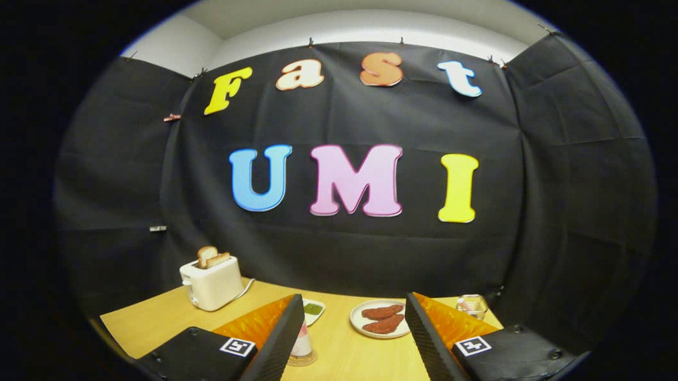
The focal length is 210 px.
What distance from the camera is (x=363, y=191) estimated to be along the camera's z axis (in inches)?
29.74

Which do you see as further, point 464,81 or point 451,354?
point 464,81

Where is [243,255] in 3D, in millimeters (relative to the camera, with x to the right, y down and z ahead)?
(-428, 317, 816)

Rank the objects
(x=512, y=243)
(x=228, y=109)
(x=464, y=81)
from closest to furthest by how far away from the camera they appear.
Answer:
(x=512, y=243)
(x=464, y=81)
(x=228, y=109)

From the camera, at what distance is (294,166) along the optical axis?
809 millimetres

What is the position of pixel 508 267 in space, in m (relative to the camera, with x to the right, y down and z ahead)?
(0.737, 0.366, 0.627)

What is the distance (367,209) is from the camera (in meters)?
0.75

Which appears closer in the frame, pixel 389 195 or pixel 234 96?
pixel 389 195

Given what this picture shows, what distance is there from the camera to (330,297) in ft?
2.05

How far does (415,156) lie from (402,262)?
1.520 ft

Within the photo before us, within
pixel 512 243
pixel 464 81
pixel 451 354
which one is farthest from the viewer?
pixel 464 81

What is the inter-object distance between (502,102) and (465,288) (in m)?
1.02

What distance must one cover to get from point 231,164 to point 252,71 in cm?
63.4

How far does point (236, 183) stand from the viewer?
0.85 meters

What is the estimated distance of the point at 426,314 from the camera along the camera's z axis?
0.09 metres

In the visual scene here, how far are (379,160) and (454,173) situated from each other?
0.963 feet

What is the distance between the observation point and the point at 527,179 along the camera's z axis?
62.4 centimetres

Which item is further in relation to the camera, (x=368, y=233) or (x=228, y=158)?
(x=228, y=158)

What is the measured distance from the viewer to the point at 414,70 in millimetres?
778

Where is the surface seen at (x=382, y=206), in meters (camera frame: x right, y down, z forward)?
(0.156, 0.063, 0.739)

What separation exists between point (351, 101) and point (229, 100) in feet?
2.17

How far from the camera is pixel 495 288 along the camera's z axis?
627 millimetres

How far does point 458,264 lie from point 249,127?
3.690 ft
